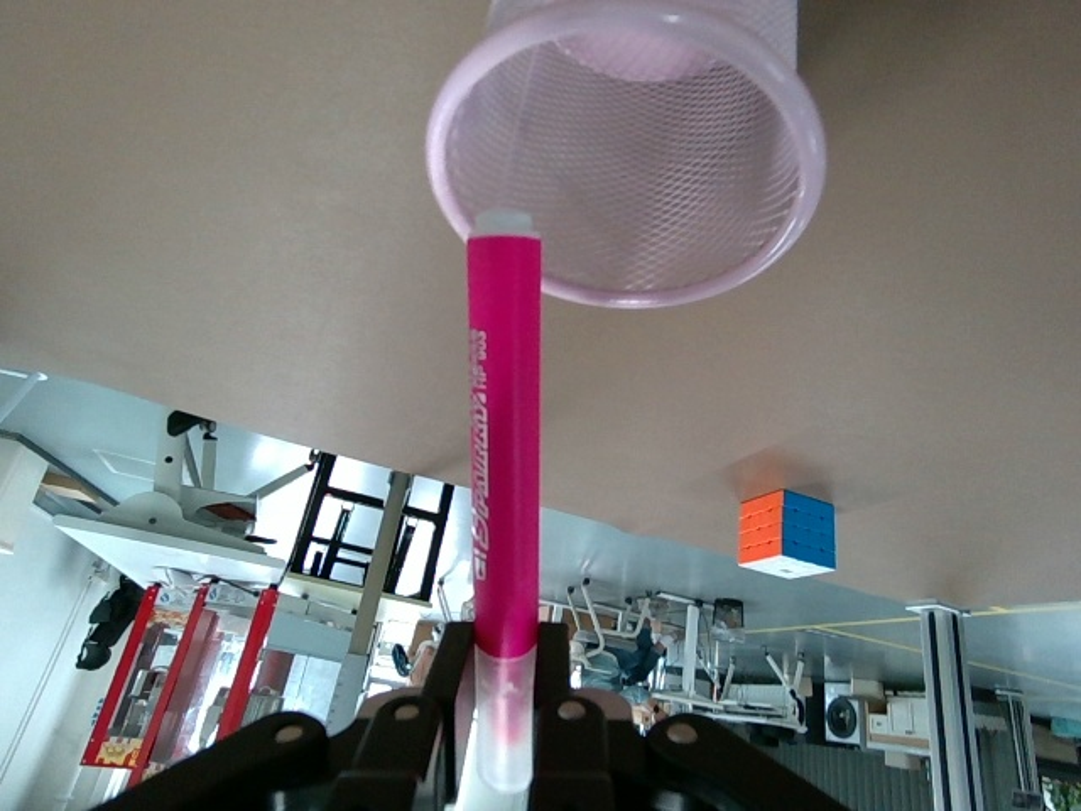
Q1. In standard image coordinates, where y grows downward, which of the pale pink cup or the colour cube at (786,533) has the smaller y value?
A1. the pale pink cup

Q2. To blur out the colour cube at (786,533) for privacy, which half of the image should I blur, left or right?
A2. right

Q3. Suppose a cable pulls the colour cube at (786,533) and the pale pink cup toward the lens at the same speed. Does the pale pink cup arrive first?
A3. yes

